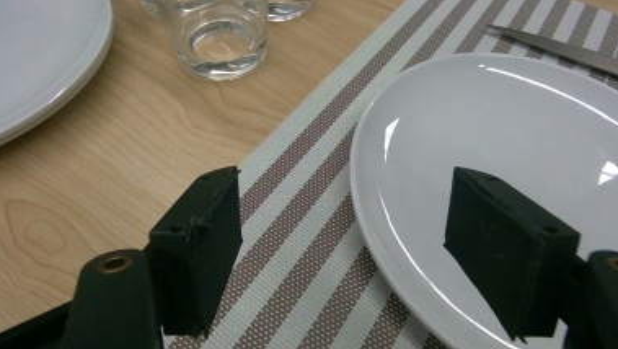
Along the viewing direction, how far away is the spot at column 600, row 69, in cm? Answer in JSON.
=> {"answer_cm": 25.4}
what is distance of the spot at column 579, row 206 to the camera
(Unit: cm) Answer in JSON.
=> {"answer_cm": 19.2}
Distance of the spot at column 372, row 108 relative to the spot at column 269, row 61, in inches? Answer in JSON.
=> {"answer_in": 3.5}
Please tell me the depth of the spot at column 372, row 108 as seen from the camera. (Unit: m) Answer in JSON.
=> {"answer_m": 0.205}
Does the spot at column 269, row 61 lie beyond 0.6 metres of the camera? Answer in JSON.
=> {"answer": false}
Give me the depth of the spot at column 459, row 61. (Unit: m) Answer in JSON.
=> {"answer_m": 0.230}
